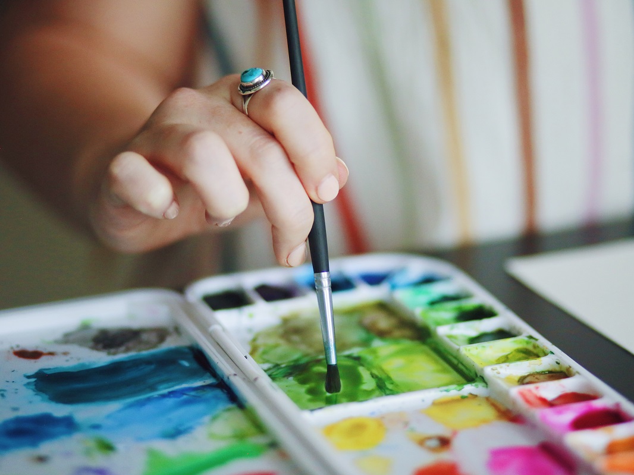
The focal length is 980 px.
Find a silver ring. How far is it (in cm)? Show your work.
Position in the image: (253, 83)
Edge pixels: (242, 111), (263, 69)
Size in the image = sqrt((263 - 242)^2 + (111 - 69)^2) = 47 px
Real size ≈ 1.7 cm
Distance from the camera = focal length * real size / size in the image = 980 * 1.7 / 47 = 35.4 cm
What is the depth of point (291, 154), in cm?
34.6
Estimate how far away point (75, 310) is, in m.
0.404
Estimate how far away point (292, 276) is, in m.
0.438
